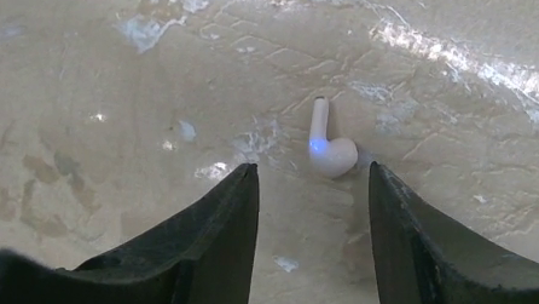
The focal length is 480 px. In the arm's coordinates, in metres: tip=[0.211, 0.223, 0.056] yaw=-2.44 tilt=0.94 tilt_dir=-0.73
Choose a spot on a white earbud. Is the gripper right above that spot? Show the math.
White earbud: pixel (332, 158)
Going straight down, the gripper lands at: (330, 168)
Gap right in the picture ≈ 0.001 m
Gap up in the picture ≈ 0.004 m
Picture right, in the arm's axes = (cos(yaw), sin(yaw)) = (cos(-2.44), sin(-2.44)) = (-0.764, -0.645)
Picture up, in the arm's axes = (-sin(yaw), cos(yaw)) = (0.645, -0.764)
Move = gap right × picture right + gap up × picture up = 0.001 × (-0.764, -0.645) + 0.004 × (0.645, -0.764) = (0.002, -0.004) m
Target = tip + move = (0.211, 0.223) + (0.002, -0.004) = (0.213, 0.219) m
Length of the move = √(0.002² + (-0.004)²) = 0.004 m
Lined up (within 0.02 m)? 0.004 < 0.02, so yes
